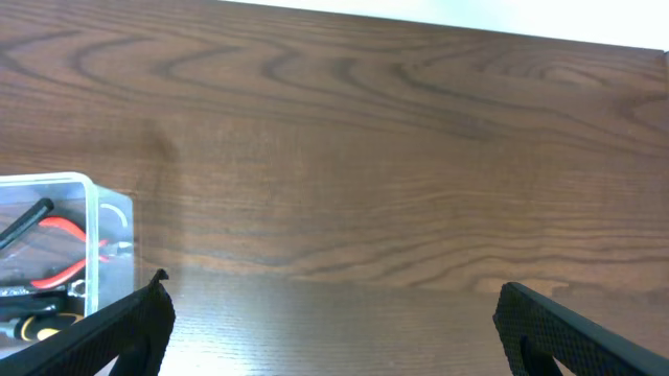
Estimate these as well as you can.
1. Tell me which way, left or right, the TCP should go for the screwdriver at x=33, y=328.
Easy: left.
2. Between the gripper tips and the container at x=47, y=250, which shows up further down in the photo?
In the photo, the gripper tips appear further down.
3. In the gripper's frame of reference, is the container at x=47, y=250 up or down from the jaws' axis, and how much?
Go 16 cm down.
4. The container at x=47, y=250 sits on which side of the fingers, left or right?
Confirmed: left.
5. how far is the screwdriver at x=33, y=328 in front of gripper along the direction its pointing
18 cm ahead.
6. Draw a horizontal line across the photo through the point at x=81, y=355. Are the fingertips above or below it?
The fingertips appear above the point at x=81, y=355 in the photo.
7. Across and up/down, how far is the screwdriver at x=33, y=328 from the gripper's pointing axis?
Shift 31 cm left and 21 cm down.
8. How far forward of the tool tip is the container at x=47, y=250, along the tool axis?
25 cm from the fingertips.
